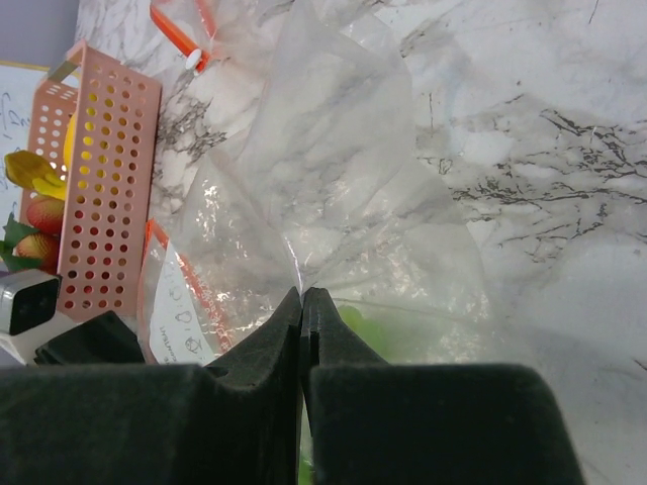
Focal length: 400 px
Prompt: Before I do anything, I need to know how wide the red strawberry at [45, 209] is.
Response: approximately 3.7 cm

